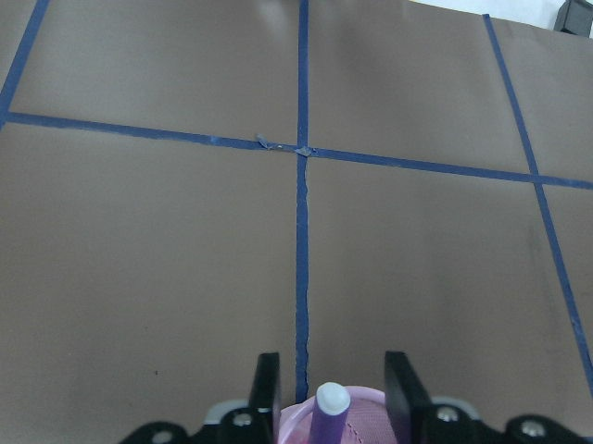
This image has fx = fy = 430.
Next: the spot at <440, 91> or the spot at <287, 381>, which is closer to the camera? the spot at <287, 381>
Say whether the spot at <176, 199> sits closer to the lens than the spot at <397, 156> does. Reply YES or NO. YES
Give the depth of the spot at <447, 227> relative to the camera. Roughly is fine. 15 inches
